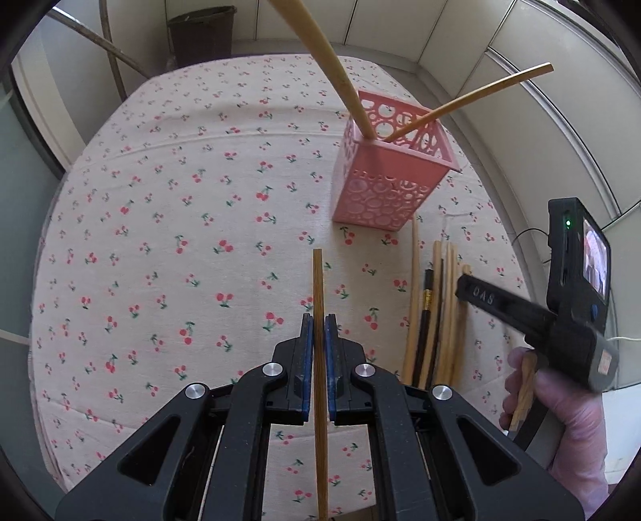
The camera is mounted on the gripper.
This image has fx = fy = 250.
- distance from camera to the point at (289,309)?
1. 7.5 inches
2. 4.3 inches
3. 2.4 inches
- 1. 7.5 inches
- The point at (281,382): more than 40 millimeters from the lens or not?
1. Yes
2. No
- 1. Yes
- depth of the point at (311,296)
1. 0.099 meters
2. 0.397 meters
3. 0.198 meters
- 3. 0.198 meters
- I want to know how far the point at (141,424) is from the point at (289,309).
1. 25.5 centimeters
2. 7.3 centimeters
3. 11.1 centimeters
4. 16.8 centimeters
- 4. 16.8 centimeters
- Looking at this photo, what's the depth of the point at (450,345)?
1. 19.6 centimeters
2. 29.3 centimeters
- 1. 19.6 centimeters
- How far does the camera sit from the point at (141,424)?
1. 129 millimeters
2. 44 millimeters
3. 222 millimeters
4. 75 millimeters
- 1. 129 millimeters
